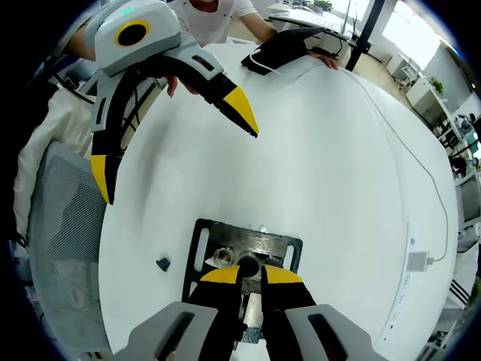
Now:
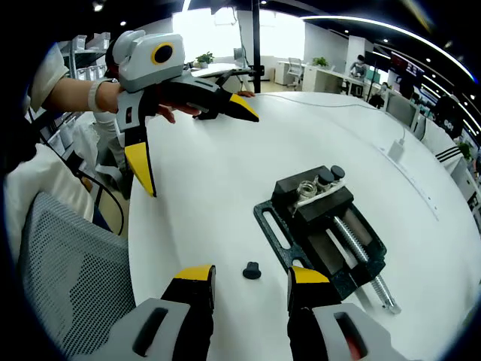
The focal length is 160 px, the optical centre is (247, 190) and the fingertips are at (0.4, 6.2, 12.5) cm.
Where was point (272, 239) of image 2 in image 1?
[190, 255]
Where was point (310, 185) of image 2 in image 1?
[231, 253]
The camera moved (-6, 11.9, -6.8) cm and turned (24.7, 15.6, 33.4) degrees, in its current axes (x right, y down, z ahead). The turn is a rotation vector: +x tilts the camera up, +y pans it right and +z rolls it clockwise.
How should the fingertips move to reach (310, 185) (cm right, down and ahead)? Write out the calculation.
Same point in image 1: (231, 253)
Lens distortion: small
With the camera's turn undone = (231, 253) rotated by (-24.7, -15.6, -33.4) degrees = (252, 370)
Disparity in y = 370 - 185 = 185 px
Pixels from centre = 370 - 190 = 180 px
Depth = (focal length * move down - pixels from centre * move ahead) / disparity = (160 * 11.9 - 180 * (-6.8)) / 185 = (1904 - (-1224)) / 185 = 3128 / 185 = 16.9 cm
Right of the camera: about 7.1 cm
Down from the camera: about -0.5 cm
From the fingertips = (right, down, depth) - fingertips = (7.1, -0.5, 16.9) - (0.4, 6.2, 12.5) = (6.7, -6.7, 4.4) cm
Is that point where the fingertips would close? no
